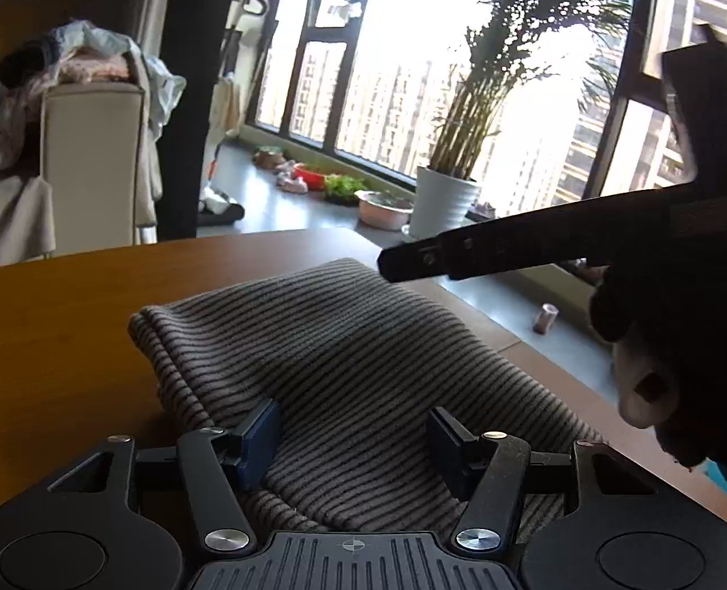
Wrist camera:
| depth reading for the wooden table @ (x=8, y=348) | 203 mm. |
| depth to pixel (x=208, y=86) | 1352 mm. |
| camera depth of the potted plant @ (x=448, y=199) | 1984 mm. |
